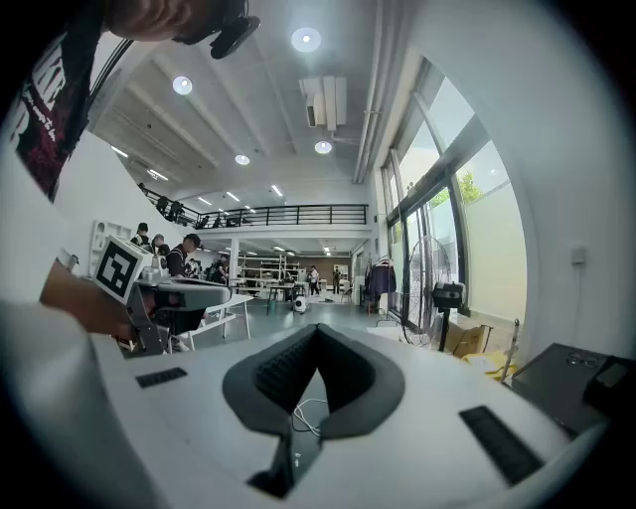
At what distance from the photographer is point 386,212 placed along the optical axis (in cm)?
403.9

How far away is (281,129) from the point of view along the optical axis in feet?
12.87

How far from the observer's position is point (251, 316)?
124.72 inches

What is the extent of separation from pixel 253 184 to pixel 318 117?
11.519 feet

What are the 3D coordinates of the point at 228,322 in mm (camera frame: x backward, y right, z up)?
(-2611, -1793, -1487)

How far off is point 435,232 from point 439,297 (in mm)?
1751

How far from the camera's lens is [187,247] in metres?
1.38

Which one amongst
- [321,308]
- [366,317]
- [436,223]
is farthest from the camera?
[321,308]

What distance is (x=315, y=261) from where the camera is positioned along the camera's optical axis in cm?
633.3

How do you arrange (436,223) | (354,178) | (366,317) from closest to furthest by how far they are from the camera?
(436,223) → (366,317) → (354,178)

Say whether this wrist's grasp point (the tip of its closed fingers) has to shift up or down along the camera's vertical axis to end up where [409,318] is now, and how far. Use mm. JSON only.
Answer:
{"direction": "down", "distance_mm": 1343}

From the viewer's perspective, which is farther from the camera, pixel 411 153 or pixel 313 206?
pixel 313 206

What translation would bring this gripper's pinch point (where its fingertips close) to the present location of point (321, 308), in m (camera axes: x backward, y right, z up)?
(-4.237, 0.175, -1.735)

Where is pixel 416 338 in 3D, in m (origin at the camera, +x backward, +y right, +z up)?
(-1.227, 1.037, -0.912)

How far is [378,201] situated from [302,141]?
316.7cm

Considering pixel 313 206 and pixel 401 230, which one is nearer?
pixel 401 230

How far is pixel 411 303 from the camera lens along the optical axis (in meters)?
2.57

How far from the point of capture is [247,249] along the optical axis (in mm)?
5981

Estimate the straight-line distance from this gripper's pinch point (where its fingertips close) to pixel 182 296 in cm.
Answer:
16.9

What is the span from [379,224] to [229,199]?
6.38 m

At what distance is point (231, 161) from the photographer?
5.17 meters

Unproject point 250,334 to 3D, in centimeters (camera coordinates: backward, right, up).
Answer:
(-224.9, -111.9, -146.0)

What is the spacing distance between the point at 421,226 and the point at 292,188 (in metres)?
4.88

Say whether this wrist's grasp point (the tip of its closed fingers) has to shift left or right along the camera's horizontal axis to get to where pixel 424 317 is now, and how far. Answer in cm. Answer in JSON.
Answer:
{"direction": "right", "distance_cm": 179.0}

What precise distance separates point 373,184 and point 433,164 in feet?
9.33

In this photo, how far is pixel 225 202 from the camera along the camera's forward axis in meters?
6.22

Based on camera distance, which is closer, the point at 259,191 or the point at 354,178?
the point at 354,178
